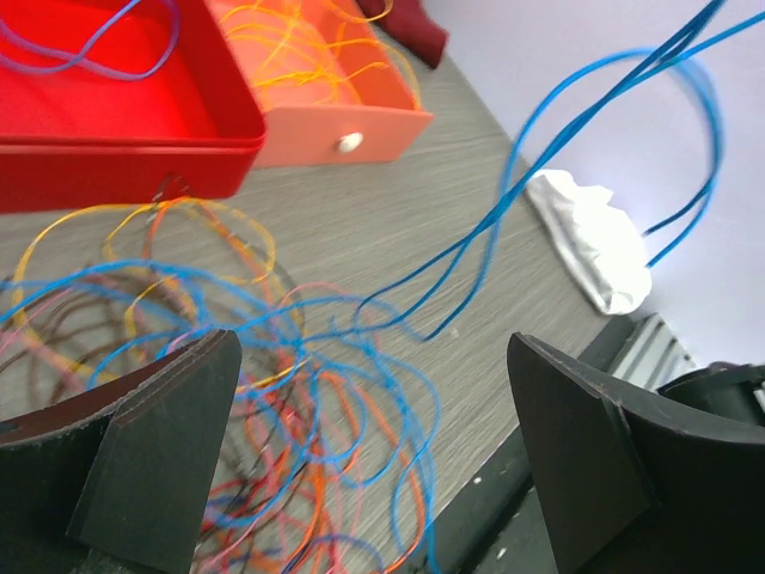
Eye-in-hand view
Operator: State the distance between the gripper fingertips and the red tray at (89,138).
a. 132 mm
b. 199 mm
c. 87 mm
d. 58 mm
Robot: b
